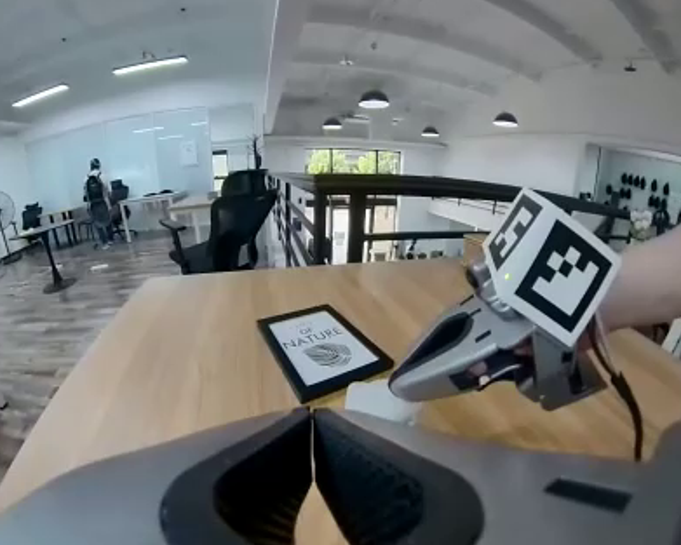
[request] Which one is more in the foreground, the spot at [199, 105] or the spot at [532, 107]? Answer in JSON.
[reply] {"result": "spot at [199, 105]"}
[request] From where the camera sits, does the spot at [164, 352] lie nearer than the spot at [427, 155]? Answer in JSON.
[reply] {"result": true}
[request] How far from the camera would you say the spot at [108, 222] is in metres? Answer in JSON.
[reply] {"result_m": 3.86}
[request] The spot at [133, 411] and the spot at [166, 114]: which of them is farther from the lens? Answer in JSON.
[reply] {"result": "spot at [166, 114]"}
